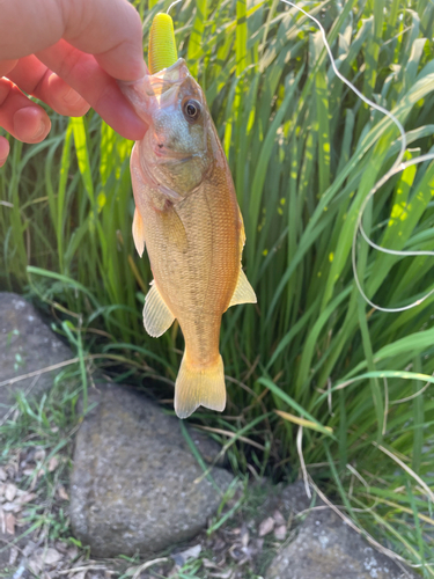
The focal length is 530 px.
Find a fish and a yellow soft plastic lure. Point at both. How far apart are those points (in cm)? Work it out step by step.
Fish: pixel (188, 228), depth ≈ 23.2 cm
Yellow soft plastic lure: pixel (161, 44), depth ≈ 21.4 cm
Difference in the image plane ≈ 7.3 cm
Depth difference = 23.2 − 21.4 = 1.8 cm
Total distance = √(difference in the image plane² + depth difference²) = √(7.3² + 1.8²) = 7.5 cm
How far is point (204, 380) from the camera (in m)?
0.274
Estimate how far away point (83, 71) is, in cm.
25.2
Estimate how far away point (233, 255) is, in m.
0.235
